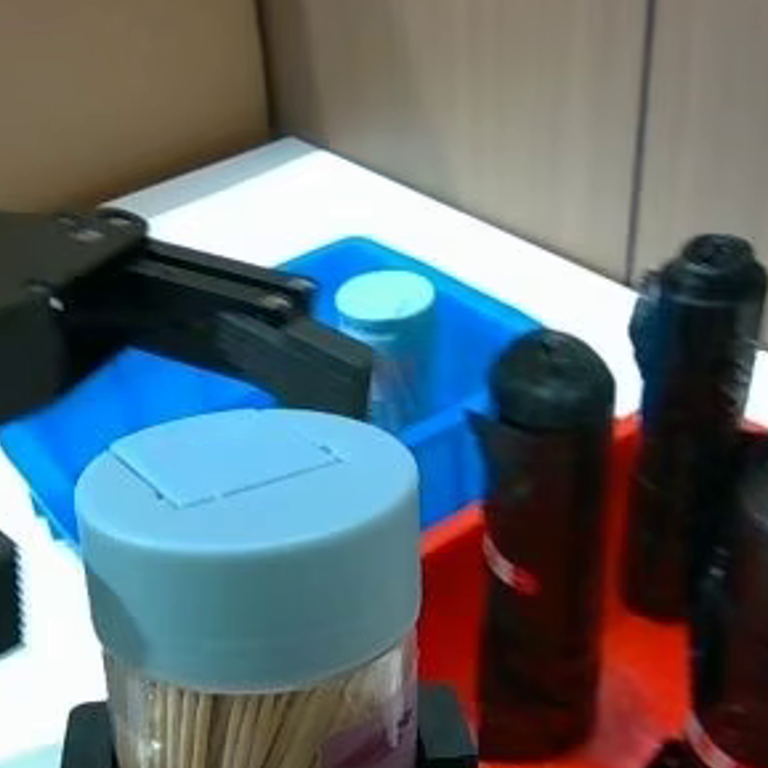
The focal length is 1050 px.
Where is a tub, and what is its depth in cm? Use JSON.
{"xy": [251, 697], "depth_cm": 13.0}
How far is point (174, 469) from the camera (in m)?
0.141
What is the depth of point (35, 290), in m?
0.191
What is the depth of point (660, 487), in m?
0.401
